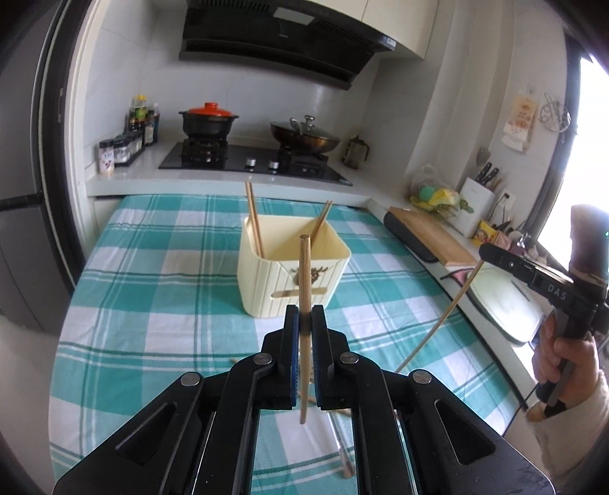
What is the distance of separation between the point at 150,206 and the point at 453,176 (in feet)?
3.975

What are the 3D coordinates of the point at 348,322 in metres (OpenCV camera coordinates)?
(0.086, 0.132, 0.423)

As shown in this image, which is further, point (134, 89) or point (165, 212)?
point (134, 89)

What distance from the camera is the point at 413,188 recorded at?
3.198 ft

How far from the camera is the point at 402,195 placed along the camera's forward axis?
3.415 feet

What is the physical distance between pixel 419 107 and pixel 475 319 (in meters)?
0.927

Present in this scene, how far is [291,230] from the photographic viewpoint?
43.6 cm

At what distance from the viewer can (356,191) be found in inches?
35.29

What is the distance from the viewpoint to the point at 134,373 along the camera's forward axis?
23.0cm

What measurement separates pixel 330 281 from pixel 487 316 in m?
0.420

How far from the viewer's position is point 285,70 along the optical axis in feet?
2.900

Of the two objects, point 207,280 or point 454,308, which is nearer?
point 207,280

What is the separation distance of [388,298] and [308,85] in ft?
3.748

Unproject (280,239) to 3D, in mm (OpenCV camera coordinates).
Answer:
(-41, -23, 434)

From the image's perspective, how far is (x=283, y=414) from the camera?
25.6 cm

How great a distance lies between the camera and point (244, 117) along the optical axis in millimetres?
1049

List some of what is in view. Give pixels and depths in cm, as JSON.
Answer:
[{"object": "bench", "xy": [152, 305], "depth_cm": 33.0}, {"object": "cream ribbed holder", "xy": [267, 282], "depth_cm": 33.1}]
